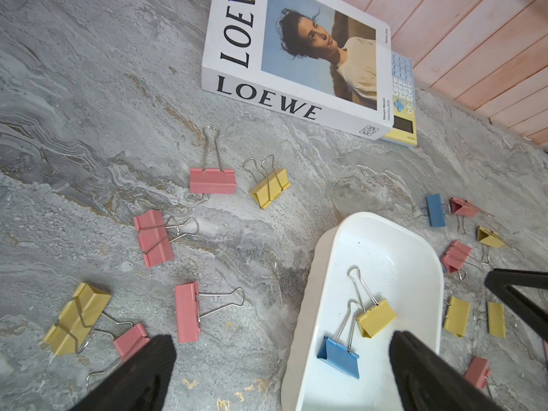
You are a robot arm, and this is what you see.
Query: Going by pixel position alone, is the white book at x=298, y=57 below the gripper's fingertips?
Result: no
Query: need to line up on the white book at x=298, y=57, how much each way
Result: 2cm to the right / 12cm up
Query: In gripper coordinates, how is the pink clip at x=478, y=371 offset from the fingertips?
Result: 30cm to the right / 27cm down / 14cm forward
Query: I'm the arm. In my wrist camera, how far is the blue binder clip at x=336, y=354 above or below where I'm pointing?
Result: 18cm down
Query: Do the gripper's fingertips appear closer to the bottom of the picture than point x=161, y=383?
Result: no
